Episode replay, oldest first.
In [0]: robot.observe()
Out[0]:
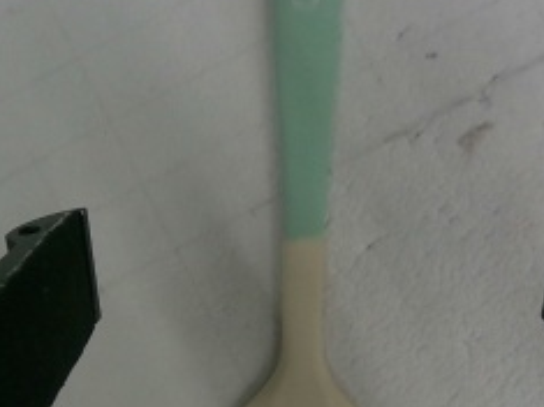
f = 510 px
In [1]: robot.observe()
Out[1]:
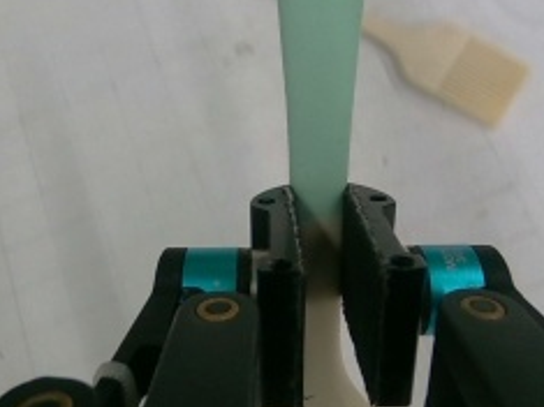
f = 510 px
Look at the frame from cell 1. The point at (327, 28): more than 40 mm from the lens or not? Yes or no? Yes
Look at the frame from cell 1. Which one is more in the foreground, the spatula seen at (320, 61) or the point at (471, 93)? It's the spatula seen at (320, 61).
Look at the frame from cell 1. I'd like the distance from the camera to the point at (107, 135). About 232 mm from the camera.
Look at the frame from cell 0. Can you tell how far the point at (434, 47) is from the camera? Somewhere near 138 mm.
